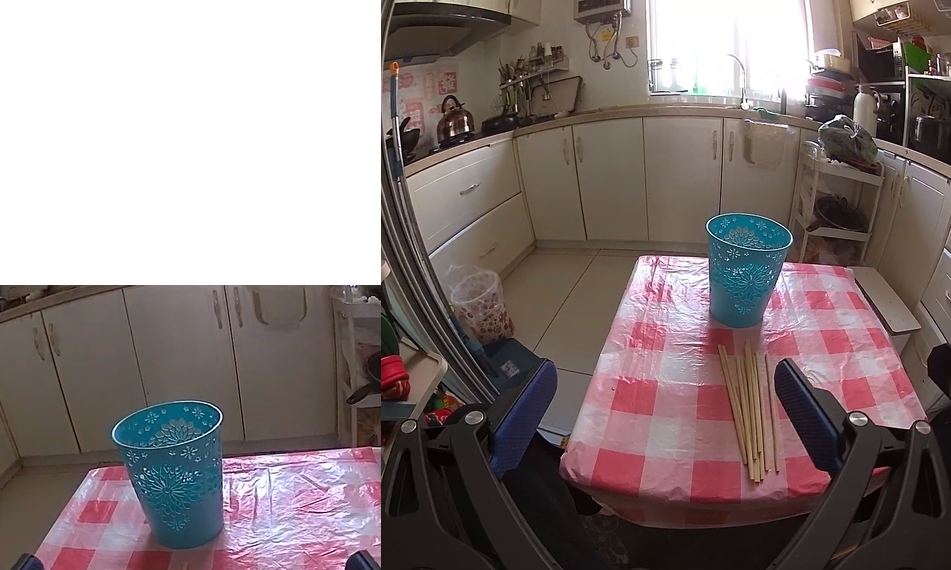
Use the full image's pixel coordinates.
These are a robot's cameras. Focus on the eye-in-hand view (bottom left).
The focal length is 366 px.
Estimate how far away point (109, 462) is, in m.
1.619
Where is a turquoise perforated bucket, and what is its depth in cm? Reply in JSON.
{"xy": [174, 474], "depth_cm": 39.8}
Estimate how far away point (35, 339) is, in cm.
136.4
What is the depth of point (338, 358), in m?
1.201
